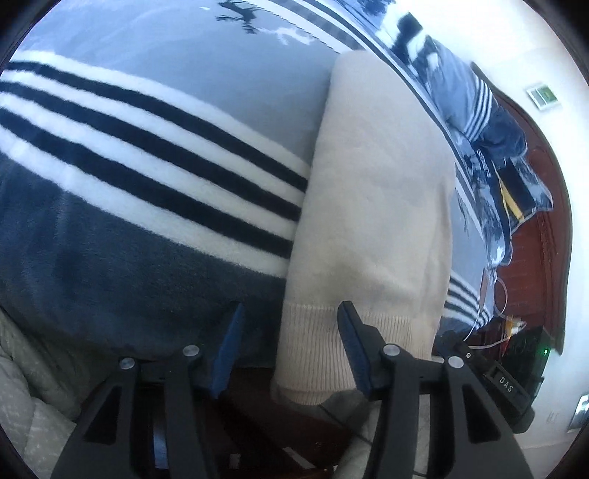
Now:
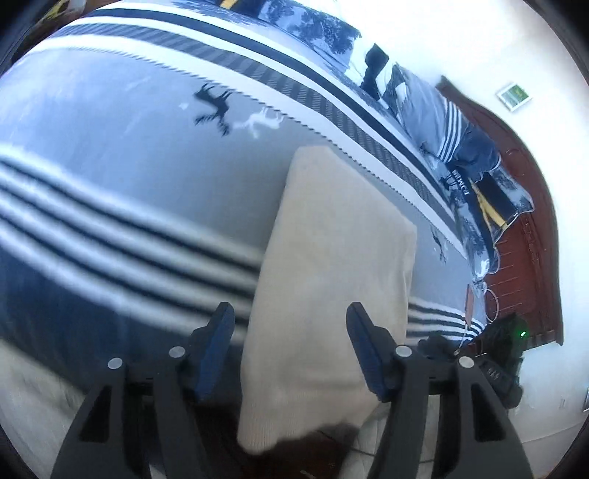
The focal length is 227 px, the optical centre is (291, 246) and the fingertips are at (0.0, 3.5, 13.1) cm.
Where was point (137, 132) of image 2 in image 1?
[153, 21]
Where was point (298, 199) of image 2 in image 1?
[346, 102]
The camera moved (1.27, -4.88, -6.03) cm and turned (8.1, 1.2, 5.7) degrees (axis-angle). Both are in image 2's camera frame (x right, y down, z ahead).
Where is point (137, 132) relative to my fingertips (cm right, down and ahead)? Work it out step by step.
Match in image 1: (153, 21)
Lens distortion: too large to triangulate
Depth by eye ≈ 16.1 cm
Right of the camera ≈ -14.8 cm
Down from the camera ≈ -11.0 cm
From the fingertips = (right, down, depth) - fingertips = (-14.8, -11.0, 16.1) - (0.0, 3.5, 13.1) = (-14.8, -14.5, 3.0) cm
Between the fingers? no
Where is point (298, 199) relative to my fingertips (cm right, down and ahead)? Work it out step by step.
Match in image 1: (346, 102)
Lens distortion: too large to triangulate
Depth by eye ≈ 21.6 cm
Right of the camera = (x - centre x) × depth / focal length = (298 - 291) × 21.6 / 227 = 0.7 cm
Down from the camera = (y - centre y) × depth / focal length = (199 - 246) × 21.6 / 227 = -4.5 cm
From the fingertips = (right, down, depth) - fingertips = (0.7, -4.5, 21.6) - (0.0, 3.5, 13.1) = (0.7, -8.0, 8.5) cm
Between the fingers? no
